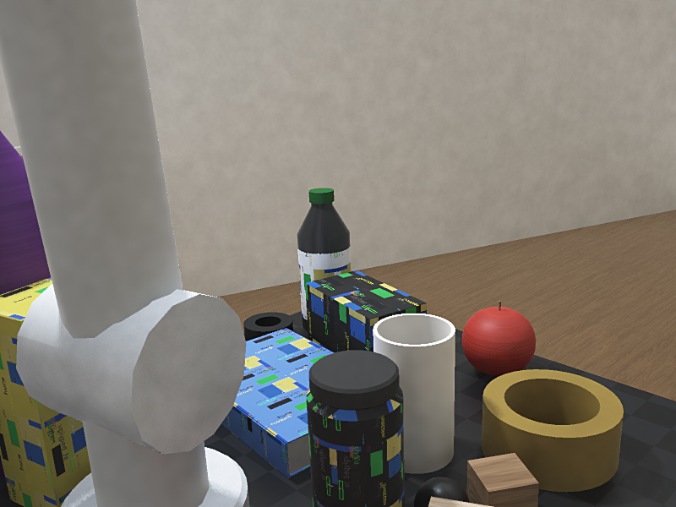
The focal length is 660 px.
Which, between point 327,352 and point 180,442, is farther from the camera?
point 327,352

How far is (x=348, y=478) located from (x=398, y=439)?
4.1 centimetres

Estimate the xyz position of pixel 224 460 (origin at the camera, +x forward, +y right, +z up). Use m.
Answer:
(0.511, -0.088, -0.159)

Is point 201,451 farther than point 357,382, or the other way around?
point 201,451

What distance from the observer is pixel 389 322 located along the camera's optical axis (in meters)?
0.563

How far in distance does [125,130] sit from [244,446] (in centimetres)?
32.8

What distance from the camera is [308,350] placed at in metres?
0.697

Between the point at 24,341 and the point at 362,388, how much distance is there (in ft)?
0.714

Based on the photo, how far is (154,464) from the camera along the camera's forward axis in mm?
427

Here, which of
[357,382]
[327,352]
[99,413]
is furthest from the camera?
[327,352]

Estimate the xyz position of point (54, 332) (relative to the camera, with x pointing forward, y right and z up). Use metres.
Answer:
(0.414, -0.177, -0.049)

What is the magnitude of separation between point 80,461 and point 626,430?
460mm

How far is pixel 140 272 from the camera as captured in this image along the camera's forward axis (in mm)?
391

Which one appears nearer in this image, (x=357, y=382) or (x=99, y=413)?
(x=99, y=413)

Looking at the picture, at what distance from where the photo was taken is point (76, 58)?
0.344 metres

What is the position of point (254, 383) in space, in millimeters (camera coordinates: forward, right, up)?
(632, -79, -124)

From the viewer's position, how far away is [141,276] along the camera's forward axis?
39.2 cm

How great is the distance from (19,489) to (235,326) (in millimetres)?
237

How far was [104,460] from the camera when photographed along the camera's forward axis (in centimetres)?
42.7

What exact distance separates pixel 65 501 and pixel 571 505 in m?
0.370

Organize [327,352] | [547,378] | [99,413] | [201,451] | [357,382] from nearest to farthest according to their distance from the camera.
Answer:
[99,413]
[357,382]
[201,451]
[547,378]
[327,352]

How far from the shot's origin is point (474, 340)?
67.2 centimetres

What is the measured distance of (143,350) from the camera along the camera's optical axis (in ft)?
1.235
